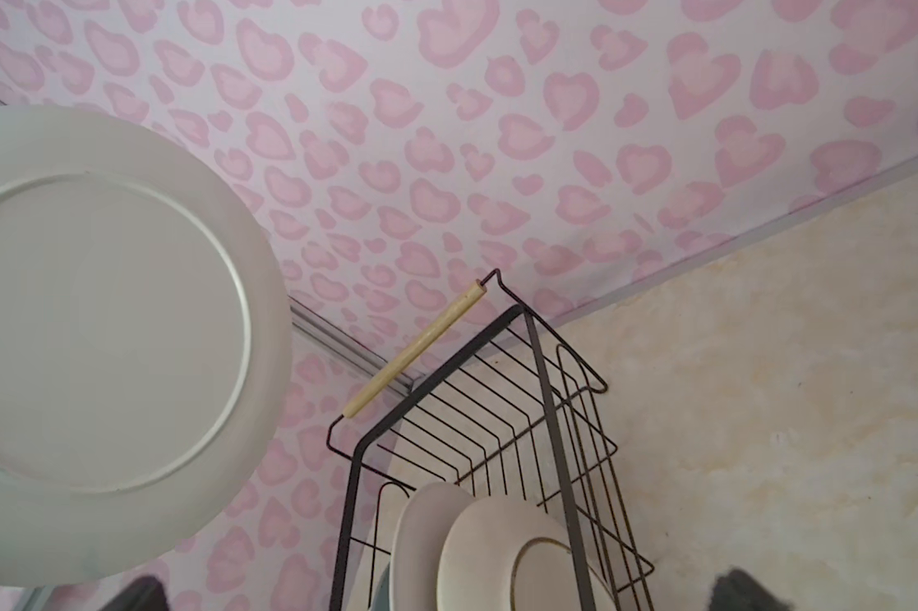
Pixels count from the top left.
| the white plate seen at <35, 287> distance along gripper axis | 7.9 in |
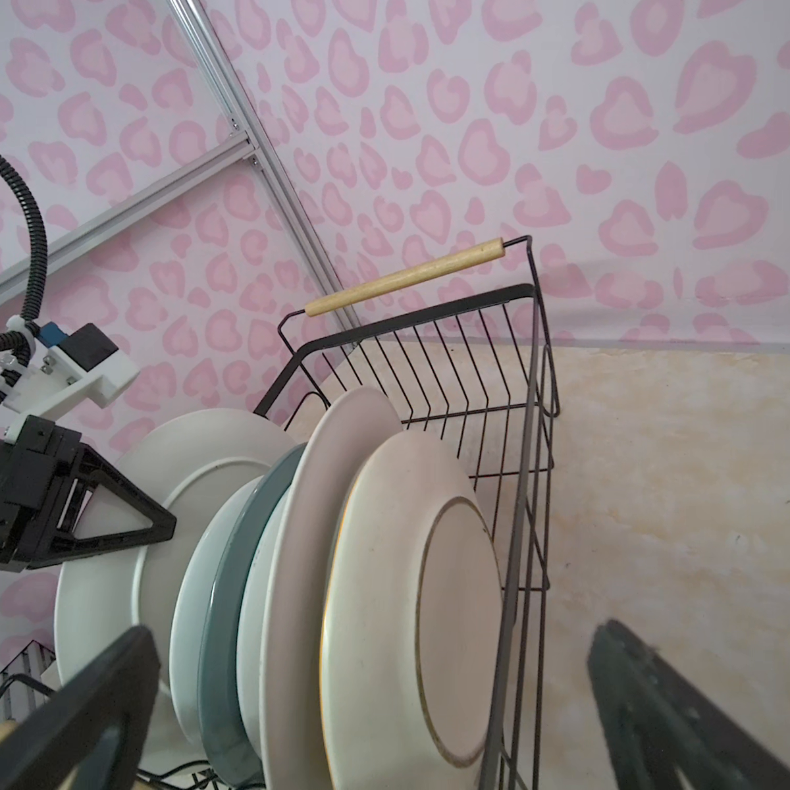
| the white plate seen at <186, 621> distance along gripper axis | 4.8 in |
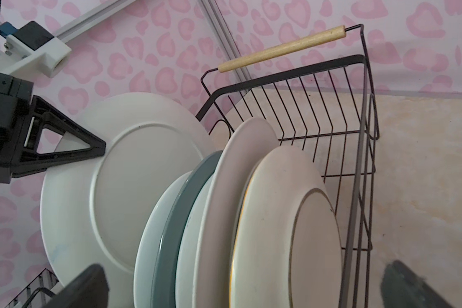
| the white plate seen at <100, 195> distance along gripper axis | 7.0 in |
